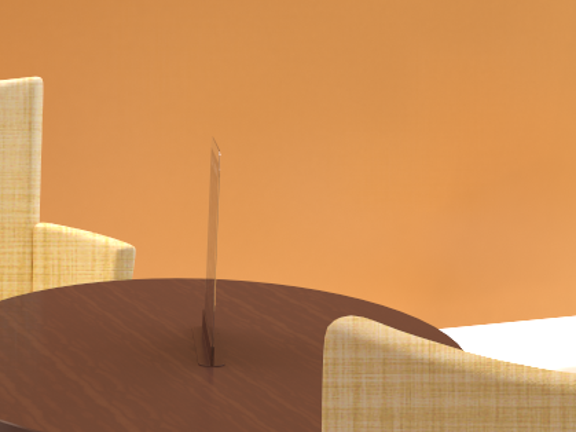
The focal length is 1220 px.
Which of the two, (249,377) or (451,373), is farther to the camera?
(249,377)

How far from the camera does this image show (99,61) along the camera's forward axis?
11.6ft

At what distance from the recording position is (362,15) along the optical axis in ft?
12.7

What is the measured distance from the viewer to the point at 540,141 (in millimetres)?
4261

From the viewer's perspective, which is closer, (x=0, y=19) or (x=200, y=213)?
(x=0, y=19)

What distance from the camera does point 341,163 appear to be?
3.94 metres

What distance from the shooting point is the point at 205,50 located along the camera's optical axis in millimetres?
3656

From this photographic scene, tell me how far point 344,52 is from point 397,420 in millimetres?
2963

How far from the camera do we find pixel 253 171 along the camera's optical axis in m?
3.81

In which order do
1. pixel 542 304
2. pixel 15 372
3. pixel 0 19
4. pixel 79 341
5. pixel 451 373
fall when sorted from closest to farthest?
1. pixel 451 373
2. pixel 15 372
3. pixel 79 341
4. pixel 0 19
5. pixel 542 304

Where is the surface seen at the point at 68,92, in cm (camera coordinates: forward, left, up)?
(350, 64, 36)

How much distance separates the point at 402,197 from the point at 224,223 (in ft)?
2.08

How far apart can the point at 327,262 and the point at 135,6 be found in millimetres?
1058

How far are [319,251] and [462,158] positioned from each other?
1.97 ft

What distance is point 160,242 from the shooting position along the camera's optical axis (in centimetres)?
372

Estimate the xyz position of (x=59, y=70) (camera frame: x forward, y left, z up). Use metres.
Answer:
(3.48, 0.66, 0.42)

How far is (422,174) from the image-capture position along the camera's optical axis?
161 inches

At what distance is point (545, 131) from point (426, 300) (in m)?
0.72

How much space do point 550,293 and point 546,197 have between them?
35 centimetres

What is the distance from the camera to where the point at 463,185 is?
13.6ft

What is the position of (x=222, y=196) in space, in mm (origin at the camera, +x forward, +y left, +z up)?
(3779, 204, 62)

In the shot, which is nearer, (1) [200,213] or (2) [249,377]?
(2) [249,377]

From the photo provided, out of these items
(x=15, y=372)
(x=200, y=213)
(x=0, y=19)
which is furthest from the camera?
(x=200, y=213)
